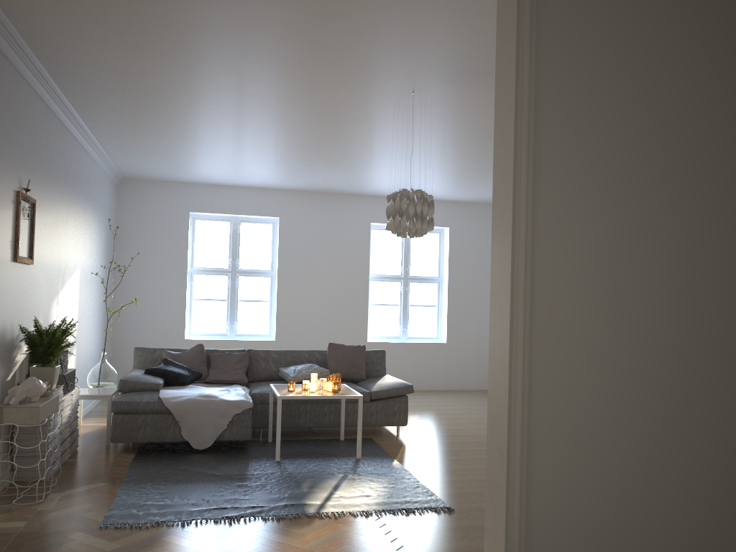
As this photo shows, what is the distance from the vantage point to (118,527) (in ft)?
11.1

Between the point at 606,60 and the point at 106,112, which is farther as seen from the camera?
the point at 106,112

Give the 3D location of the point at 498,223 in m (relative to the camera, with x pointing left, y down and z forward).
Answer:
(-0.41, -0.20, 2.00)

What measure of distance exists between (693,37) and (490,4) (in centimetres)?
142

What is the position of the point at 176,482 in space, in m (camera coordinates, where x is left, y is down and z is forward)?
(1.28, 1.31, 4.26)

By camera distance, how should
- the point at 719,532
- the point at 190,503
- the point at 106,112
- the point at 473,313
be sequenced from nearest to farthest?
the point at 719,532, the point at 190,503, the point at 106,112, the point at 473,313

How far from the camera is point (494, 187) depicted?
2043 mm

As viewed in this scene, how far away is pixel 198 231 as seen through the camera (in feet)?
29.0

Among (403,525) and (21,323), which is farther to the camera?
(21,323)

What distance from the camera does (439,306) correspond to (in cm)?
962

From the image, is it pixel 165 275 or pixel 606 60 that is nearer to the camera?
pixel 606 60

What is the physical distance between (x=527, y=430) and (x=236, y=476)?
303 centimetres

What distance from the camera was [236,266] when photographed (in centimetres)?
891

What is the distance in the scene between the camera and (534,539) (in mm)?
1906

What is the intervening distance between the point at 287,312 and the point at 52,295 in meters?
3.94

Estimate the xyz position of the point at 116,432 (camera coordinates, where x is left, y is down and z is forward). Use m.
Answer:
(1.96, 1.14, 4.96)

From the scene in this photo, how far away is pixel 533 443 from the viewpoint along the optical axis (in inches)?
75.3

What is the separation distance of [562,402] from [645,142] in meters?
0.86

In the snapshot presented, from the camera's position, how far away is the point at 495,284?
2009mm

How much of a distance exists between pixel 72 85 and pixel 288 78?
1.66 metres

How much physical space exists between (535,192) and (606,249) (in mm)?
295

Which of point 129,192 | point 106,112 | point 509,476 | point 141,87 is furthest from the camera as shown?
point 129,192

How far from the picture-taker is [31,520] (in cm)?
348
